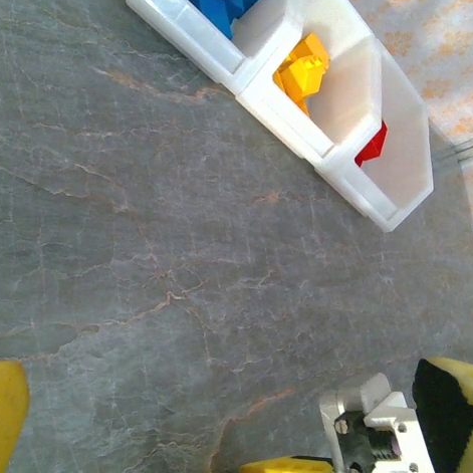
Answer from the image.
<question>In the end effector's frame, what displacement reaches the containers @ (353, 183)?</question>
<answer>right 13.7 cm / down 5.7 cm / forward 31.4 cm</answer>
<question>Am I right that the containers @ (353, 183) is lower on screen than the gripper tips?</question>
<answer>no</answer>
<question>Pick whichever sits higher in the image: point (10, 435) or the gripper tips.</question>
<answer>the gripper tips</answer>
